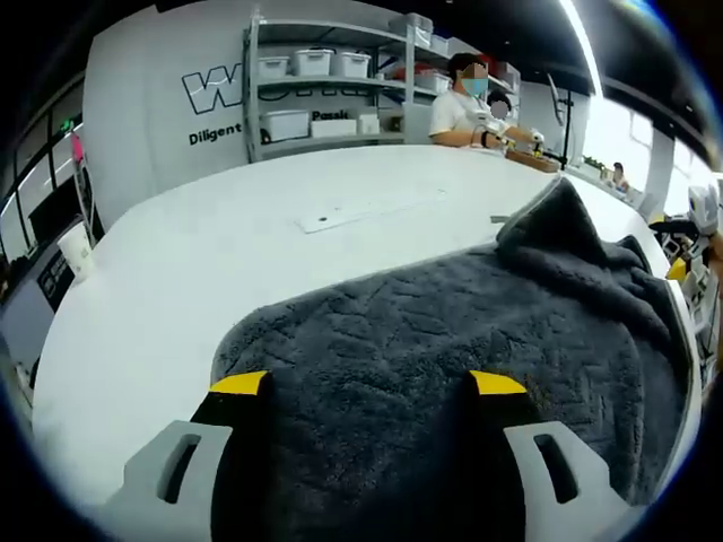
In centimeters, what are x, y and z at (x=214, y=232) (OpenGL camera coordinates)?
(-20.6, 5.2, -27.5)

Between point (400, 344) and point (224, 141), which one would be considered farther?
point (224, 141)

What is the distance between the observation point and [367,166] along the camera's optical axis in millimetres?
558

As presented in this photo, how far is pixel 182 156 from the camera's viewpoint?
1.555 metres

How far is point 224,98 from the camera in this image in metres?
1.518

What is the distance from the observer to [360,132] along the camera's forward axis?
7.197 ft

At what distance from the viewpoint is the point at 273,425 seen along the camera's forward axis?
0.087 metres

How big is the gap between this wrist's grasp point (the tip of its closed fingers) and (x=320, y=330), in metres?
0.030

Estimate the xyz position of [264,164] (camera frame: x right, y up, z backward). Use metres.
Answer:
(-0.322, 0.338, -0.659)

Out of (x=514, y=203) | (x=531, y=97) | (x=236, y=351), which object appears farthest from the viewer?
(x=531, y=97)

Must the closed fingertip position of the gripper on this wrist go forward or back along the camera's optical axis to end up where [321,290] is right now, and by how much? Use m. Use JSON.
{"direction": "forward", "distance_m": 0.034}

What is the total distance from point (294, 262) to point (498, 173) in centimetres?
69.2

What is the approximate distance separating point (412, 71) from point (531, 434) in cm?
274.1

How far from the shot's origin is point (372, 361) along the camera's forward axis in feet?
0.383

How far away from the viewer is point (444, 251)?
0.233 metres

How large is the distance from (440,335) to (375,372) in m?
0.044

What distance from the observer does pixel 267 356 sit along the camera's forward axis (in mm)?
117

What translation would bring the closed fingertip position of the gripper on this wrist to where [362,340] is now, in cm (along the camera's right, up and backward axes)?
(0.0, 1.2, -0.4)

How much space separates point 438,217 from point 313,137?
200.8 cm

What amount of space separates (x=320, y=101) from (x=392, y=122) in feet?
3.037

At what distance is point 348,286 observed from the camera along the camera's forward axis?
0.162 metres

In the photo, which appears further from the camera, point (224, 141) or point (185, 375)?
point (224, 141)

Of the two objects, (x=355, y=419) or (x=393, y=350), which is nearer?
(x=355, y=419)

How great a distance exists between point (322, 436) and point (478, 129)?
1432 mm

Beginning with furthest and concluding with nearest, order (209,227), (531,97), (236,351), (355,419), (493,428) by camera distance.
(531,97)
(209,227)
(236,351)
(355,419)
(493,428)

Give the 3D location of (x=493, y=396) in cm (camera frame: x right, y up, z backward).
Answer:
(5.5, -5.5, -8.3)

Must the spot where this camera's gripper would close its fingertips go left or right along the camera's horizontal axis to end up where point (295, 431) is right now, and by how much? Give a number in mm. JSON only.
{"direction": "left", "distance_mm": 29}
